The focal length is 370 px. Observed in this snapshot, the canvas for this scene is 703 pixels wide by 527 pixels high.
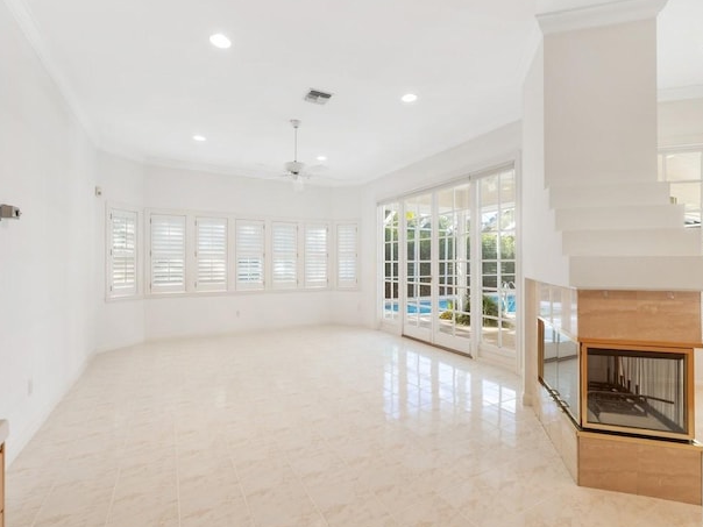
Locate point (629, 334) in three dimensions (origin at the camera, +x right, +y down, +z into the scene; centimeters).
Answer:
(163, 42, 215)

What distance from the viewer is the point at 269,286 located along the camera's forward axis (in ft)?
23.6

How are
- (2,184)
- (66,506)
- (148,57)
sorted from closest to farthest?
(66,506) → (2,184) → (148,57)

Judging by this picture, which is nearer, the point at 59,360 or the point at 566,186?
the point at 566,186

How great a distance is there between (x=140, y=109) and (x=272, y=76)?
183 centimetres

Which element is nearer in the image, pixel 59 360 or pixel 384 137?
pixel 59 360

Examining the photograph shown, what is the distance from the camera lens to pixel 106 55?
124 inches

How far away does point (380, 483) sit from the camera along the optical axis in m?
2.26

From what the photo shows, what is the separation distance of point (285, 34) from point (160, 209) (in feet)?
14.3

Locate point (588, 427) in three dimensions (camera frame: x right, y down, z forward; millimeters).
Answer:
(1441, 998, 2237)

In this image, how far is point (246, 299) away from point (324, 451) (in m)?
4.71

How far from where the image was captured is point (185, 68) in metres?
3.32

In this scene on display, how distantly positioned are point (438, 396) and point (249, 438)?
1.83 m

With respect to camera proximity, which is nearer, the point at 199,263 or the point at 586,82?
the point at 586,82

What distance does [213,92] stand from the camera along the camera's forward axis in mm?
3789

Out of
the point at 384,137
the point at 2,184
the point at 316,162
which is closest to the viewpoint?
the point at 2,184

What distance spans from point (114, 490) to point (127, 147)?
4.90 metres

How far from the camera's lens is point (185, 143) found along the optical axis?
5394mm

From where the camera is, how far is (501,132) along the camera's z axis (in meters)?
4.47

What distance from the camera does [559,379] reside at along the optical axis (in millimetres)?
2679

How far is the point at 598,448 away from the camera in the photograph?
86.1 inches

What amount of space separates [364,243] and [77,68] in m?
5.11

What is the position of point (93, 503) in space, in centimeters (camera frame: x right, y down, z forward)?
(-144, 134, 210)
